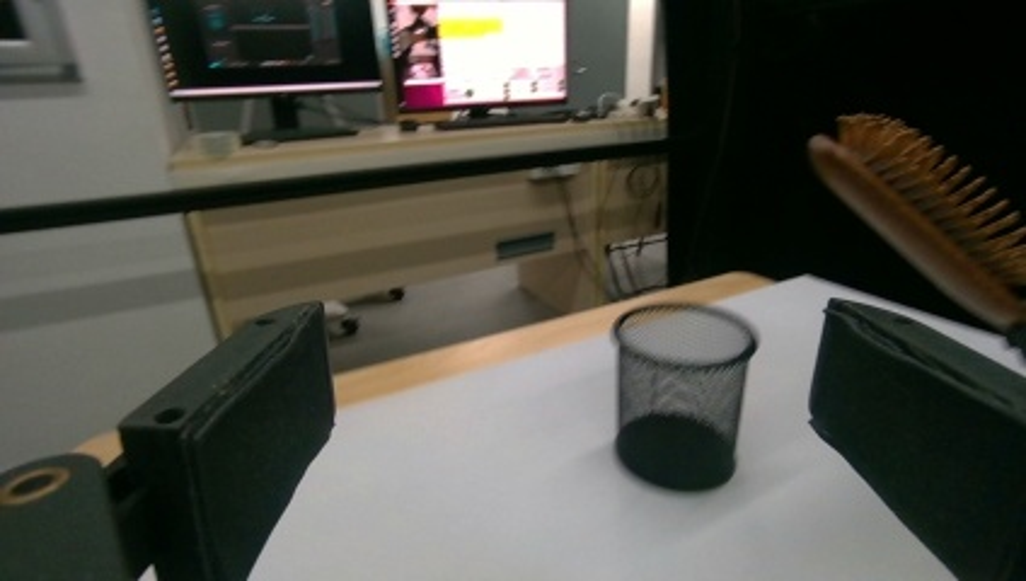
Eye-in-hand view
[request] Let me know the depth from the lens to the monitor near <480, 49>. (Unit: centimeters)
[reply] 175.2
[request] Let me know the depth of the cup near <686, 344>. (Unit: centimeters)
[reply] 36.8
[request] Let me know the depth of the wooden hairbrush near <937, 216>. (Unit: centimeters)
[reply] 26.7
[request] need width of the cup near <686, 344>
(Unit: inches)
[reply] 2.9
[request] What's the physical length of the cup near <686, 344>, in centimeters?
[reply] 12.2
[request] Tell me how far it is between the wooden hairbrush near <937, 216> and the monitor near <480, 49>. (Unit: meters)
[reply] 1.703
